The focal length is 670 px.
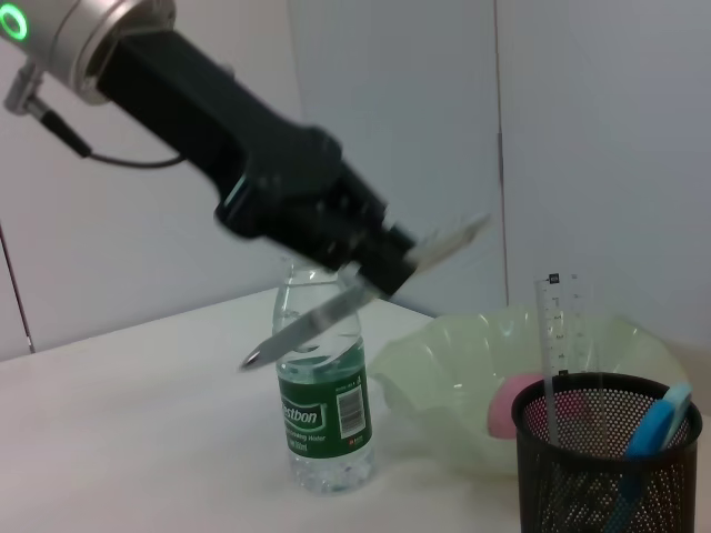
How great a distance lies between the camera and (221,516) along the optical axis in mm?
439

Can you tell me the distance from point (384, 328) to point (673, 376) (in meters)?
0.337

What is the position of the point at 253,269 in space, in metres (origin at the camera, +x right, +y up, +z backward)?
(-0.150, -0.001, -0.925)

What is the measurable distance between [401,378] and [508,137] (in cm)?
23.9

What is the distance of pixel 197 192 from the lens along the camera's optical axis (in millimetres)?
862

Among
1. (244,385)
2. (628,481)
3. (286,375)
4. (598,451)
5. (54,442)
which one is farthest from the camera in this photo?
(244,385)

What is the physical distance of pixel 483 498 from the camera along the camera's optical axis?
431mm

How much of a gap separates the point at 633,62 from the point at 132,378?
1.751 ft

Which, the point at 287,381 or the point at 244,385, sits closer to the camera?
the point at 287,381

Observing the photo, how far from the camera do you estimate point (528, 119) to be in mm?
574

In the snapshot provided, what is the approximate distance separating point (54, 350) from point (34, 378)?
8.0cm

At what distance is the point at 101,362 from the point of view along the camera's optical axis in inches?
28.80

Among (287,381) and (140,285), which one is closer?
(287,381)

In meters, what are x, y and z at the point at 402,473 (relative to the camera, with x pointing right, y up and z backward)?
(0.028, -0.141, -0.466)

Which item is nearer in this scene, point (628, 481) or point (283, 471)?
point (628, 481)

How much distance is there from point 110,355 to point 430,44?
47.5 cm

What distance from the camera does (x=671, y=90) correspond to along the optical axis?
1.508 feet

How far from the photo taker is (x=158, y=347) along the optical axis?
2.498 ft

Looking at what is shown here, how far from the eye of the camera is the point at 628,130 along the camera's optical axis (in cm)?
49.5

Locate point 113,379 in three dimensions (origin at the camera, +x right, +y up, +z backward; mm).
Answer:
(-251, -111, -683)

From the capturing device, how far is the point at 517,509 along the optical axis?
1.364ft

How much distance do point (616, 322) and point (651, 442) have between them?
0.274 metres

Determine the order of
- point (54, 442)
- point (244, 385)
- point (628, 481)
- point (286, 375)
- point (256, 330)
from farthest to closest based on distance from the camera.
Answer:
1. point (256, 330)
2. point (244, 385)
3. point (54, 442)
4. point (286, 375)
5. point (628, 481)
